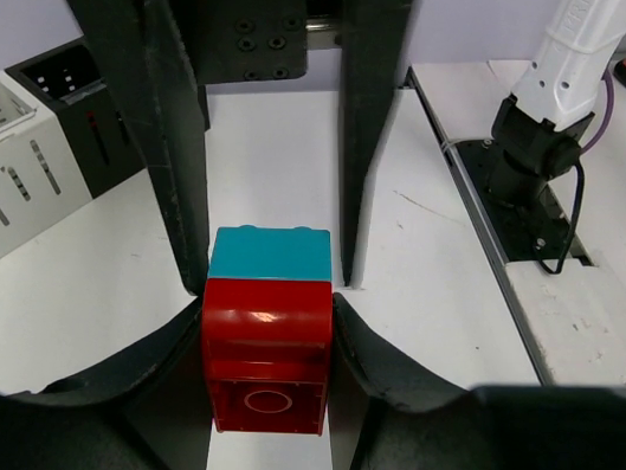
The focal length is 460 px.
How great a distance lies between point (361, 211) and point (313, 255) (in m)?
0.02

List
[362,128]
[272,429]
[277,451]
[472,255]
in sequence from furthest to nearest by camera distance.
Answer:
[472,255]
[277,451]
[272,429]
[362,128]

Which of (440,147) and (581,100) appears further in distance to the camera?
(440,147)

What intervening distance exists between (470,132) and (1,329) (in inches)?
24.74

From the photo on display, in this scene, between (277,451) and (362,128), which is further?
(277,451)

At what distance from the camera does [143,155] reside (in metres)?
0.12

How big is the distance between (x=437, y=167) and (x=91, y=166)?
1.431 feet

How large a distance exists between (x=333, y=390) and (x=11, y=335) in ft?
1.45

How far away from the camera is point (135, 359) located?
3.46 inches

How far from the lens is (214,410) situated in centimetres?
13.0

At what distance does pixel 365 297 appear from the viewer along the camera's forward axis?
498mm

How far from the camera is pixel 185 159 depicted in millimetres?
127

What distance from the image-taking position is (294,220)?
555 mm

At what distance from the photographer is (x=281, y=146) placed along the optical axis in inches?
24.98

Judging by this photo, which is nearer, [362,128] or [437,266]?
[362,128]

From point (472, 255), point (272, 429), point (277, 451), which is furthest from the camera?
point (472, 255)

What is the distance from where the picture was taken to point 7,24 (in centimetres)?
60.7

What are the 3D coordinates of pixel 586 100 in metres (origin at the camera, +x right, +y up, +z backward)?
(0.258, 0.127, -0.449)

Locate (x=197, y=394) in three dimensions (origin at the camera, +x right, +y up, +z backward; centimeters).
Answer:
(-2.8, -3.8, -10.9)

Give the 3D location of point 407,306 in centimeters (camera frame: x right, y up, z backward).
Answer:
(10.0, -7.6, -49.6)

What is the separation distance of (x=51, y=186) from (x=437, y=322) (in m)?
0.44

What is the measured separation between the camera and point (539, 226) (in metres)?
0.56

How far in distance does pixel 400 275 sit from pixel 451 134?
0.839ft
